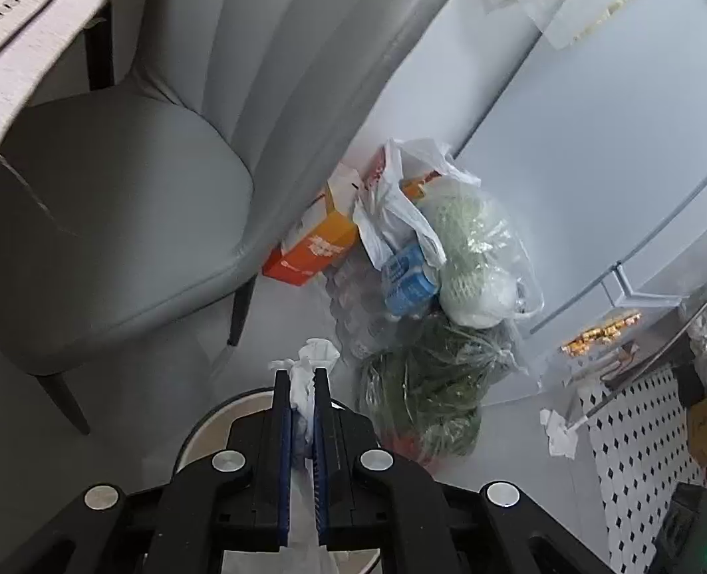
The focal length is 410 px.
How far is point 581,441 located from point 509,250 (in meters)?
0.95

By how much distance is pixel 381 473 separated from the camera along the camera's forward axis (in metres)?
0.07

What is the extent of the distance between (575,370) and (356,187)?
0.84m

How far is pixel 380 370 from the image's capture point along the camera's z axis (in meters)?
0.88

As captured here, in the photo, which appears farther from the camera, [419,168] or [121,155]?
[419,168]

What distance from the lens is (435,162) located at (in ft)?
2.60

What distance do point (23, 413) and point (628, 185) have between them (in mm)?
1209

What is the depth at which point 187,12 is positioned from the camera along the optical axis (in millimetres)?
478

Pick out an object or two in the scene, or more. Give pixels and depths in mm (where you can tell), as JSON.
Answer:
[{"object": "round bin", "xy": [203, 431], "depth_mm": 379}, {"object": "fridge", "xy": [662, 86]}]

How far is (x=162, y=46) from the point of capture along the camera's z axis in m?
0.52

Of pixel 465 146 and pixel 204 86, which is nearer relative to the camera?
pixel 204 86

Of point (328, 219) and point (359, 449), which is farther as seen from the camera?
point (328, 219)

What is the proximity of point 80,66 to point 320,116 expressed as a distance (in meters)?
0.55

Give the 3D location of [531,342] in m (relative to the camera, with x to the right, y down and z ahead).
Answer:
(0.366, 0.112, 0.778)

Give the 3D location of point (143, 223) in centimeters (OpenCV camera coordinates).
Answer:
(-25.0, -7.7, 44.2)

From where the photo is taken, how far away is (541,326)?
75.4cm

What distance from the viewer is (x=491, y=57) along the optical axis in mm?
777

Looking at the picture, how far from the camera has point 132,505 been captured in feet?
0.21
